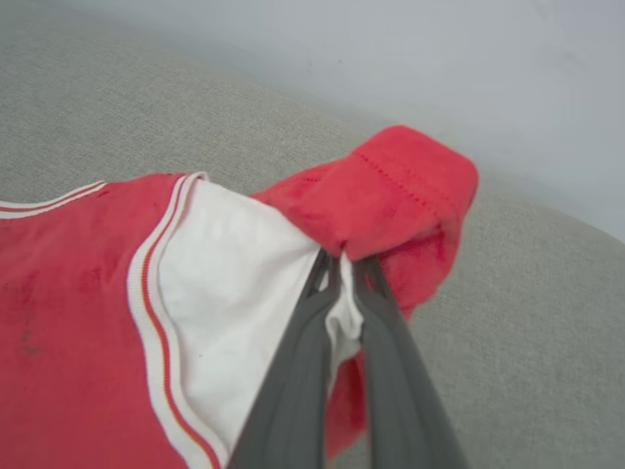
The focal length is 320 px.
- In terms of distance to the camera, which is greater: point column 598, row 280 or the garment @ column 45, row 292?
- point column 598, row 280
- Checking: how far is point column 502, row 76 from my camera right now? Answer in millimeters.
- approximately 333mm
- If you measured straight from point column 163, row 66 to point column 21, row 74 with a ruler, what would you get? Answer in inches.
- approximately 4in
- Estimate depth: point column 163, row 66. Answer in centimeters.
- approximately 31cm
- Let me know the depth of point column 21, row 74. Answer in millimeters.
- approximately 275mm
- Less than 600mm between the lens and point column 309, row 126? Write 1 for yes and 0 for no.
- 1
